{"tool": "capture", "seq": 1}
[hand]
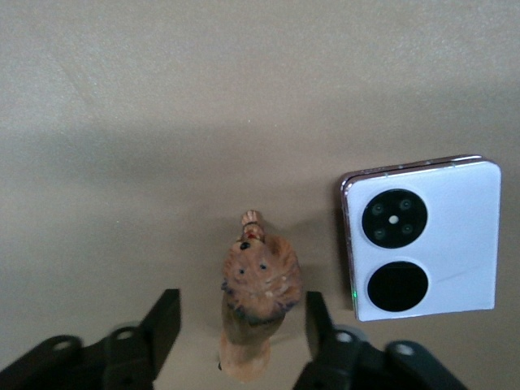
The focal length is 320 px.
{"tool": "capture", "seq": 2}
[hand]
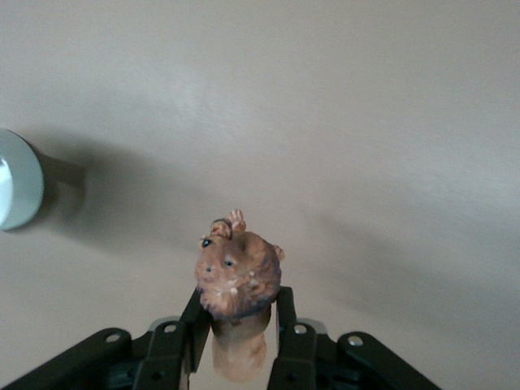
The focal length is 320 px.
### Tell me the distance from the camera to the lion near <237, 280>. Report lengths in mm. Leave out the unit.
114

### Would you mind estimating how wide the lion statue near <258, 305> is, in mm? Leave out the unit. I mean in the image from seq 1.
29

